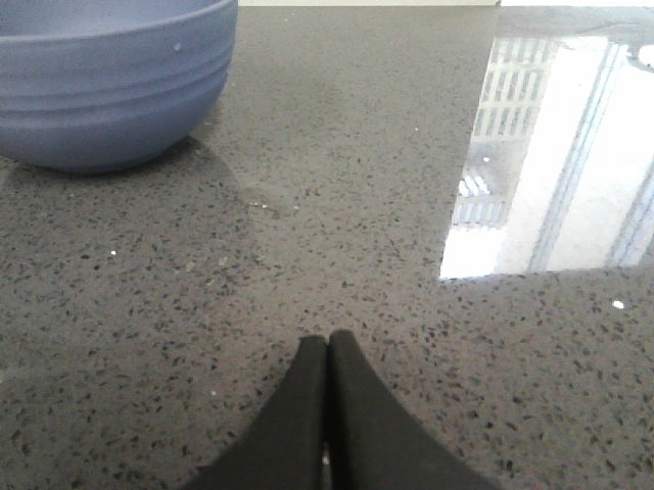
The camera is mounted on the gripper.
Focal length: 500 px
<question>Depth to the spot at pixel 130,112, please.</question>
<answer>20.5 cm or so.</answer>
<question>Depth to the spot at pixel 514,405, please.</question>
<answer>14.7 cm or so.</answer>
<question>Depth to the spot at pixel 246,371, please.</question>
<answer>15.4 cm or so.</answer>
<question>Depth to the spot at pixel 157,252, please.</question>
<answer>19.6 cm or so.</answer>
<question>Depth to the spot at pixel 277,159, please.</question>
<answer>25.8 cm or so.</answer>
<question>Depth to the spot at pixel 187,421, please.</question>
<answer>14.0 cm or so.</answer>
